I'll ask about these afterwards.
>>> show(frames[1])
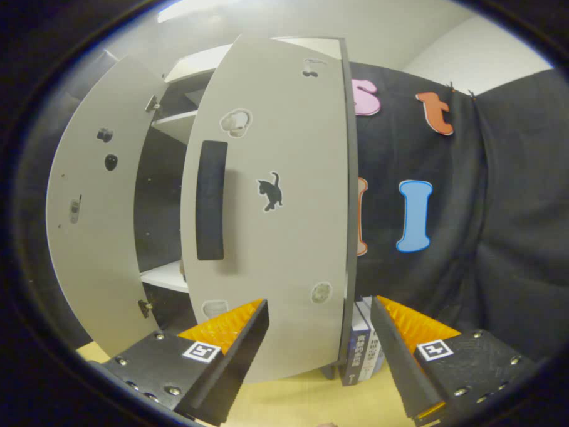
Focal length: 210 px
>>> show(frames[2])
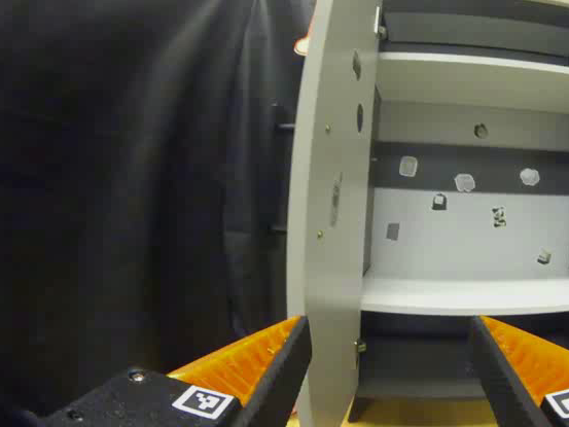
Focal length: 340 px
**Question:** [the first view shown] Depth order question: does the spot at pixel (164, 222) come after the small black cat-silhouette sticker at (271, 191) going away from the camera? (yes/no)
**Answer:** yes

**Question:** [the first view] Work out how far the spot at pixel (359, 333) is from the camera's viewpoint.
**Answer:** 312 millimetres

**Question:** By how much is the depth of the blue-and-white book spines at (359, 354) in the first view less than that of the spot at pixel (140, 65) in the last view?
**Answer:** 253 millimetres

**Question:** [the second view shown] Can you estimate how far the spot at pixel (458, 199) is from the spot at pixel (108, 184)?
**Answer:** 741 millimetres

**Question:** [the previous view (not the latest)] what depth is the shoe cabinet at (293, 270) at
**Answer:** 297 millimetres

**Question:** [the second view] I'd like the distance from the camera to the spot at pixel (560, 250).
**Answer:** 591 millimetres

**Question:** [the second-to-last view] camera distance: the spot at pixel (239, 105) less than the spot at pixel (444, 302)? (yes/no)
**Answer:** yes

